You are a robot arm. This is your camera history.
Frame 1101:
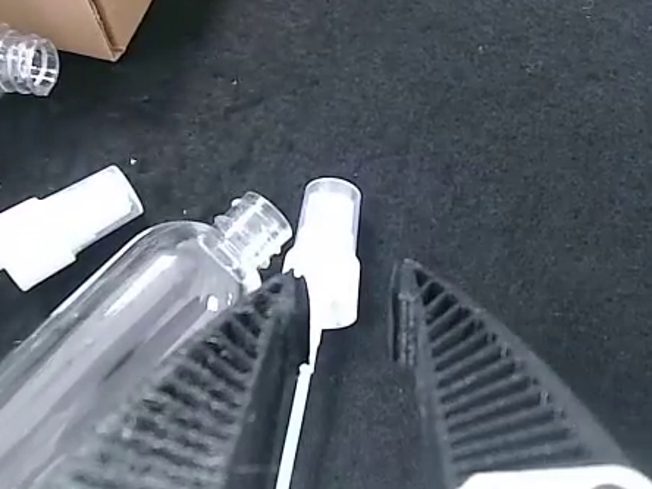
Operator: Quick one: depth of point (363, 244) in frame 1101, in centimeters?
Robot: 19.9
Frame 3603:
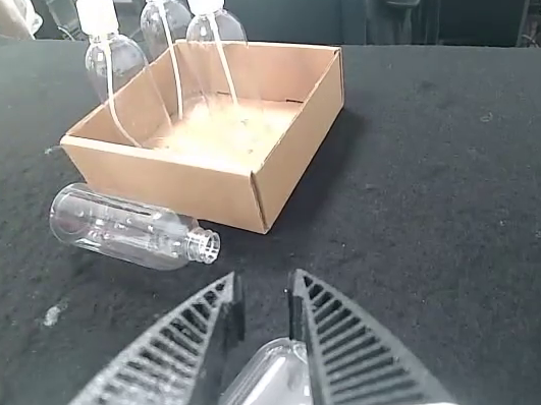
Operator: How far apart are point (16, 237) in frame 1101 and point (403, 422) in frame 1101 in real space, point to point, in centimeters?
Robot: 11.2
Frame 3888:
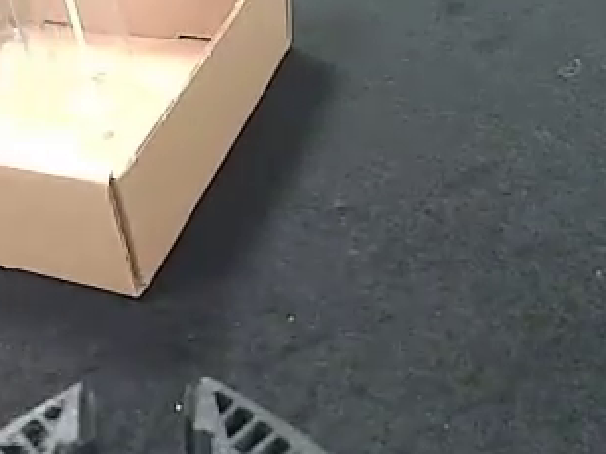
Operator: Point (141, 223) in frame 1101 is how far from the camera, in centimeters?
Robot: 20.5
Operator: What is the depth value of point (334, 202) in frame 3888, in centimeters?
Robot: 29.6
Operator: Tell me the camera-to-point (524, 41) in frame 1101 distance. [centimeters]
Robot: 23.0
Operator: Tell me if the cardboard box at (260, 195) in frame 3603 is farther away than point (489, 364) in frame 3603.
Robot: Yes
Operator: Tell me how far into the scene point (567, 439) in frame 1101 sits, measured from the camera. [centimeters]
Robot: 9.4
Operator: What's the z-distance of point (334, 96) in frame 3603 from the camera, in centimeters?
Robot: 33.2
